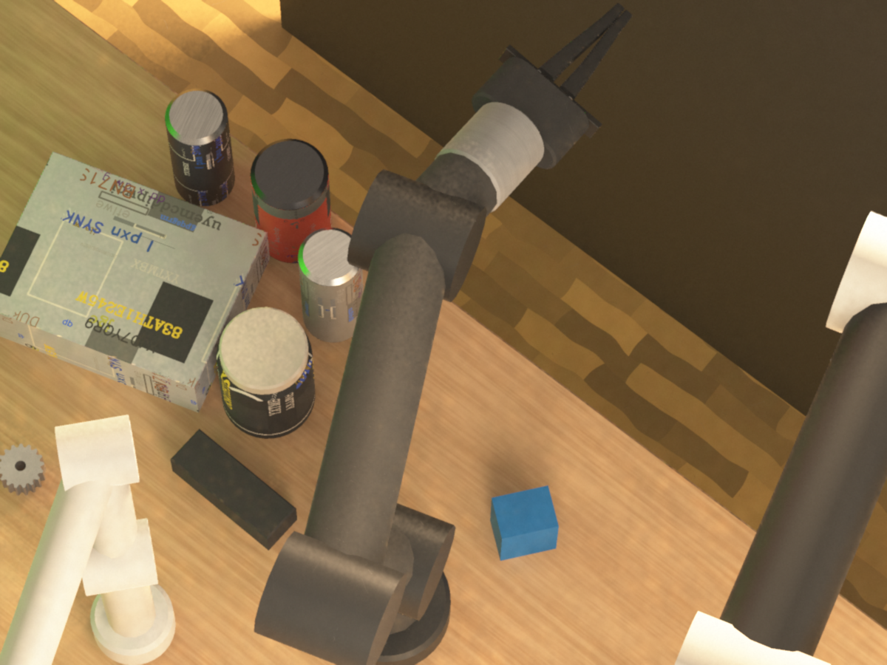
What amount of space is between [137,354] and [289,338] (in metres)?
0.142

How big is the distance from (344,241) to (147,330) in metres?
0.189

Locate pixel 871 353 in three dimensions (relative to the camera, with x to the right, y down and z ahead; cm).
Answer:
(29.7, 1.5, 237.0)

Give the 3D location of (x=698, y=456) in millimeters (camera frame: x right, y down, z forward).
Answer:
(270, 131, 3609)

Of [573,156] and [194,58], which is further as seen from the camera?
[194,58]

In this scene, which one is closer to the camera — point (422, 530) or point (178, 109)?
point (422, 530)

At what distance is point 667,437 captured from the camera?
3.617m

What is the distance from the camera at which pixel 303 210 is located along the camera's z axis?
9.393 feet

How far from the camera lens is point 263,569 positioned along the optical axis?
2862mm

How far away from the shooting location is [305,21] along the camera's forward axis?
3730 mm

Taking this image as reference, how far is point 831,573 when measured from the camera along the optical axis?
230.2 cm

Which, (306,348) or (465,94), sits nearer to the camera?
(306,348)

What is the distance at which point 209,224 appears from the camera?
2.915 meters

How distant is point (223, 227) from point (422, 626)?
38.8 centimetres

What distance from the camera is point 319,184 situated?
2862 mm

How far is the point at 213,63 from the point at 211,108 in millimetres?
913

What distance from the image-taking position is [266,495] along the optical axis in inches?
112.32
